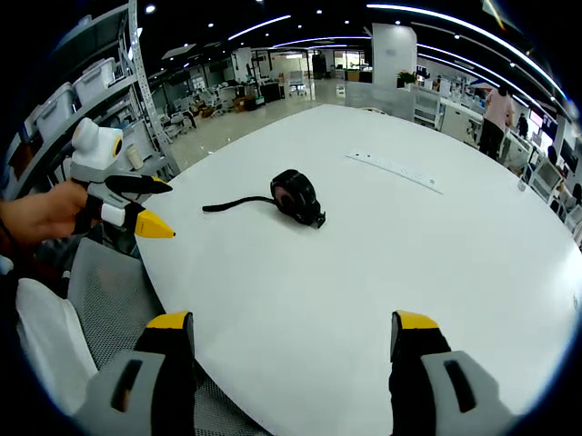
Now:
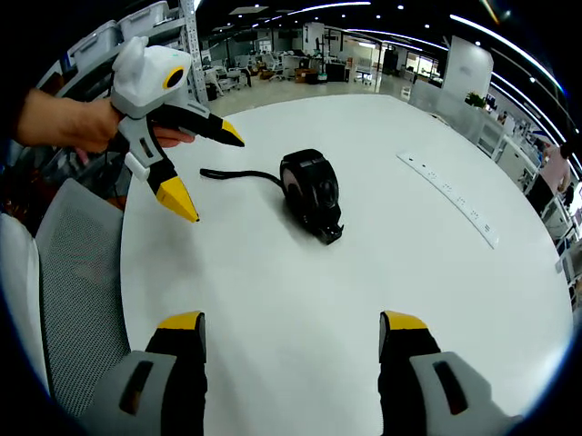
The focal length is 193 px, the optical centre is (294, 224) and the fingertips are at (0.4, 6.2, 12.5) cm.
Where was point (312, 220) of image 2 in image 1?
[304, 215]
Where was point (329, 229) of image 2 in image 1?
[316, 217]
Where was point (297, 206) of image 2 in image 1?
[291, 210]
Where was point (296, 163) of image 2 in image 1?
[282, 181]
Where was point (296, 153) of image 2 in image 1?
[280, 175]
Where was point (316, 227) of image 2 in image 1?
[309, 219]
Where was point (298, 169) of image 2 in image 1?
[286, 184]
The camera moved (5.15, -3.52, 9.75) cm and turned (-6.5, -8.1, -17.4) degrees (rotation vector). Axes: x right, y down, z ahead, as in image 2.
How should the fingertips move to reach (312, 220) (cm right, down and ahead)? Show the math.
Same point in image 1: (304, 215)
Lens distortion: small
With the camera's turn undone = (304, 215) rotated by (6.5, 8.1, 17.4) degrees = (337, 201)
Parallax in x = 337 - 312 = 25 px
Pixels from centre = 337 - 294 = 43 px
Depth = (focal length · move right - pixels from centre · move ahead) / parallax = (193 · 5.15 - 43 · 9.75) / 25 = (993.95 - 419.25) / 25 = 574.7 / 25 = 23.0 cm
Right of the camera = (x - centre x) · depth / focal length = (312 - 294) · 23.0 / 193 = 2.1 cm
Down from the camera = (y - centre y) · depth / focal length = (220 - 224) · 23.0 / 193 = -0.5 cm
Offset = (right, down, depth) - fingertips = (2.1, -0.5, 23.0) - (0.4, 6.2, 12.5) = (1.7, -6.7, 10.5) cm
Between the fingers? no
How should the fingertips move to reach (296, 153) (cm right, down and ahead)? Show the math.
Same point in image 1: (280, 175)
Lens distortion: small
With the camera's turn undone = (280, 175) rotated by (6.5, 8.1, 17.4) degrees = (326, 153)
Parallax in x = 326 - 296 = 30 px
Pixels from centre = 326 - 294 = 32 px
Depth = (focal length · move right - pixels from centre · move ahead) / parallax = (193 · 5.15 - 32 · 9.75) / 30 = (993.95 - 312) / 30 = 681.95 / 30 = 22.7 cm
Right of the camera ≈ 0.2 cm
Down from the camera ≈ -8.7 cm
Offset = (right, down, depth) - fingertips = (0.2, -8.7, 22.7) - (0.4, 6.2, 12.5) = (-0.2, -14.9, 10.2) cm
Between the fingers? no
